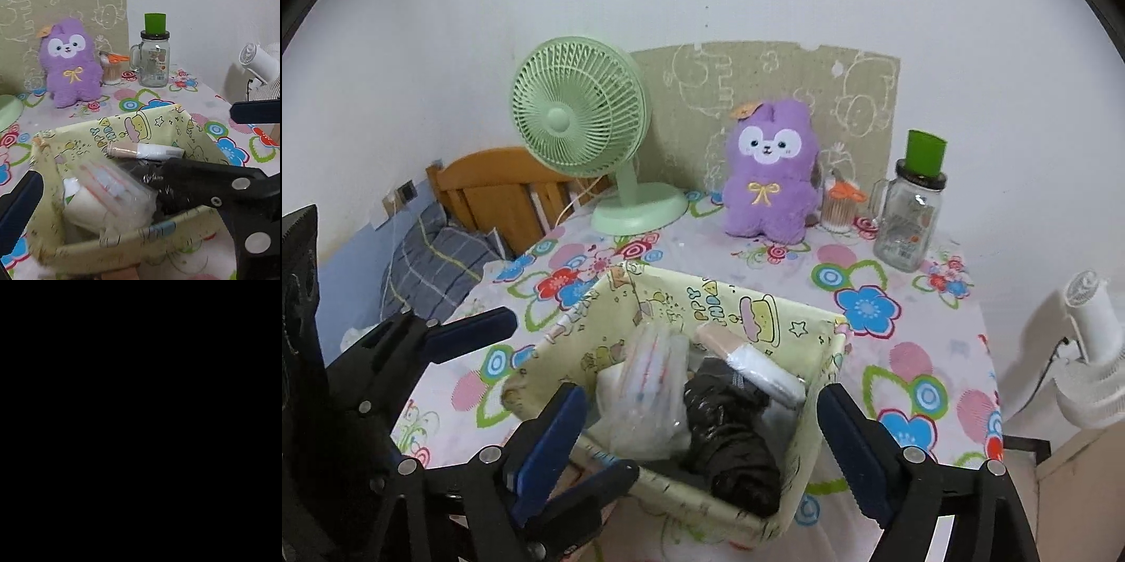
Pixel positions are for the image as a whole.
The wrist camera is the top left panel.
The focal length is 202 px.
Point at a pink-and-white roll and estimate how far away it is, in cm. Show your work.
Position in the image: (143, 149)
Endpoints: (107, 148), (183, 154)
Size in the image = √((183 − 107)² + (154 − 148)²) = 76 px
Actual size ≈ 9.7 cm
Depth = focal length × actual size ÷ size in the image = 202 × 9.7 ÷ 76 = 25.8 cm
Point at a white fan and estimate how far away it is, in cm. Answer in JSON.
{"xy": [271, 69], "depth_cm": 58.4}
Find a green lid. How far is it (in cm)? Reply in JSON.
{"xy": [155, 24], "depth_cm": 43.5}
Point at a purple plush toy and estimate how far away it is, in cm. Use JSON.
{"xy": [69, 63], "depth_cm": 43.5}
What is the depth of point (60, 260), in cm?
11.4
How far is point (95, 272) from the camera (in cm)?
15.3
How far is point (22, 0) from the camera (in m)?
0.411
